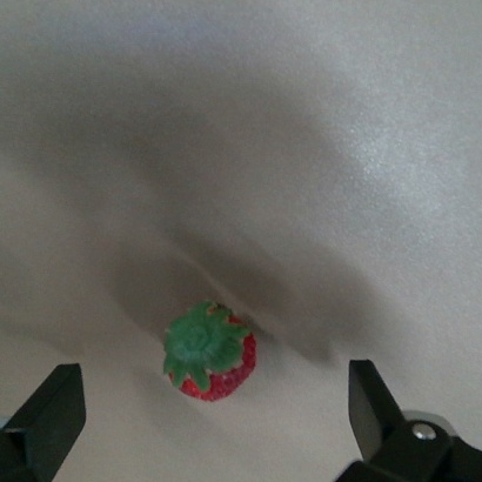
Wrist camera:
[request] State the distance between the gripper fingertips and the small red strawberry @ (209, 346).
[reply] approx. 0.9 in
